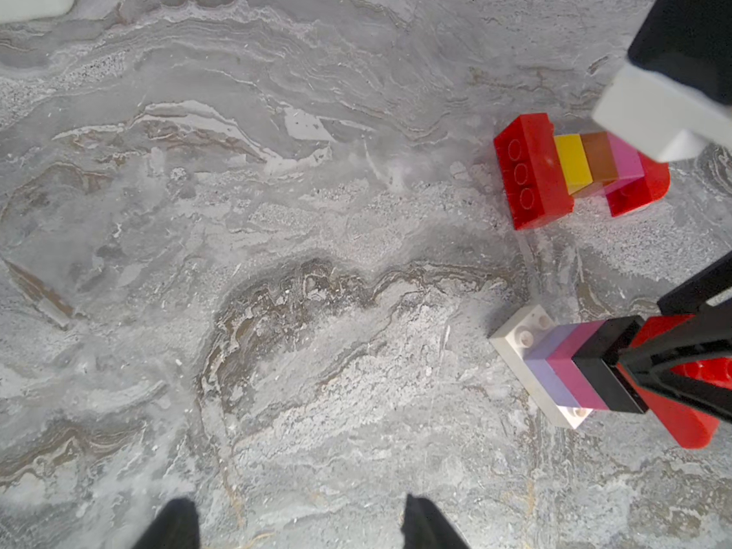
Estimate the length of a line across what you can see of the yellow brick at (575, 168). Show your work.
Real span ~ 3.3 cm
Opposite edges: (566, 135), (581, 188)
Apparent span = sqrt((581 - 566)**2 + (188 - 135)**2) = 55 px
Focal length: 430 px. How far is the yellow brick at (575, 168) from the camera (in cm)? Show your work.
Depth = focal length * real span / apparent span = 430 * 3.3 / 55 = 25.8 cm
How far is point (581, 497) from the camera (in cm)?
26.6
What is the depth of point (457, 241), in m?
0.287
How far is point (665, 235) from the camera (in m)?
0.310
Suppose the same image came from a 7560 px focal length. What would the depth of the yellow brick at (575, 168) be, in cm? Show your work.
Depth = focal length * real span / apparent span = 7560 * 3.3 / 55 = 453.6 cm
